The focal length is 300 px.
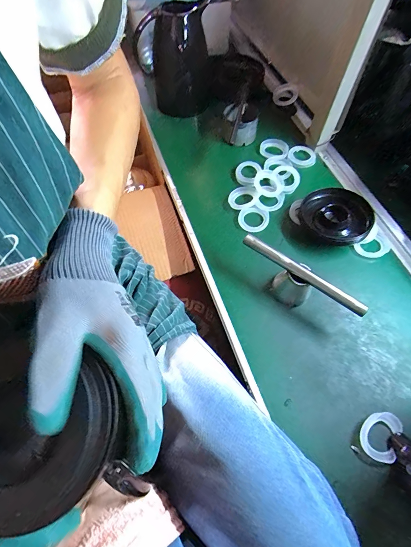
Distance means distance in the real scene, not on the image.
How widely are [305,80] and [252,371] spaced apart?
639 mm

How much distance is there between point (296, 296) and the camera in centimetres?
48.6

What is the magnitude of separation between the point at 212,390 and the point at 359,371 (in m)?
0.25

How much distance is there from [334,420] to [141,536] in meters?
0.28

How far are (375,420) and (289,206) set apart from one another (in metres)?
0.38

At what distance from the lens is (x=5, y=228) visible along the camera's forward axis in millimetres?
191

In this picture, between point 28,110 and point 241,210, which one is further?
point 241,210

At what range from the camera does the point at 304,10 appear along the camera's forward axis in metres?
0.61

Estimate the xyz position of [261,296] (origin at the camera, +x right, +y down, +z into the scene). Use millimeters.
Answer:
(93, 38, 505)

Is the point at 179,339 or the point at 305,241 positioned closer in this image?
the point at 179,339

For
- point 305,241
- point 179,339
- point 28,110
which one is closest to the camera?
point 28,110

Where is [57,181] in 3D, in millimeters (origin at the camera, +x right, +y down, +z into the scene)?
(-98, -62, 203)

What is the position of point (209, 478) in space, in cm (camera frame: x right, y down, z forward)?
(0.4, 19.5, 29.0)

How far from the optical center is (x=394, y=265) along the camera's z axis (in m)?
0.53

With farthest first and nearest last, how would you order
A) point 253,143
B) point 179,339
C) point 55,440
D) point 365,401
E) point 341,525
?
point 253,143 → point 365,401 → point 179,339 → point 341,525 → point 55,440

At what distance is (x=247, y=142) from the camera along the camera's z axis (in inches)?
25.92

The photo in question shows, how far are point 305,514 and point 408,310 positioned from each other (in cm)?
37.0

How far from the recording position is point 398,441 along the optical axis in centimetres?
39.6

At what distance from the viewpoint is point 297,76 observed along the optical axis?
2.315ft

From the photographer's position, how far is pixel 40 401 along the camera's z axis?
179 mm

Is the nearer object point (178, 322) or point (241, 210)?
point (178, 322)

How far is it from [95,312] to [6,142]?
0.11 m

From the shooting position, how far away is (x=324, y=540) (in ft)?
0.81
